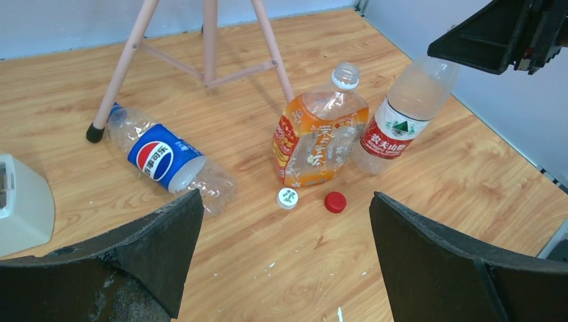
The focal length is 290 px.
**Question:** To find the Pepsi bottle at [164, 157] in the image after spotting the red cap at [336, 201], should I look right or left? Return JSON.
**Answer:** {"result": "left"}

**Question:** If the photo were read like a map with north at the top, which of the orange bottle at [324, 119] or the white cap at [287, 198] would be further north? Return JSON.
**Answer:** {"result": "the orange bottle"}

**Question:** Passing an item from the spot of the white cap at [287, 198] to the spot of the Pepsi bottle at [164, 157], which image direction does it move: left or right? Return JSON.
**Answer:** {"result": "left"}

